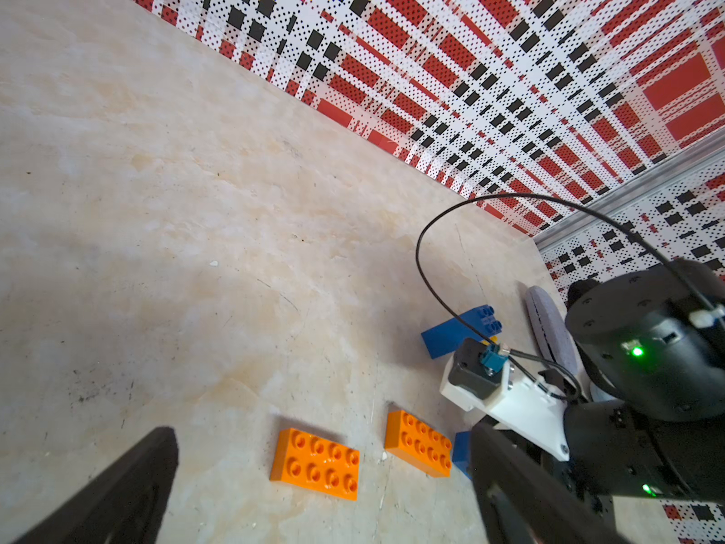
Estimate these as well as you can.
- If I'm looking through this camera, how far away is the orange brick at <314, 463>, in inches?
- Approx. 8.6 in
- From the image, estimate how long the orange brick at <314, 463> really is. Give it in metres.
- Approx. 0.066 m
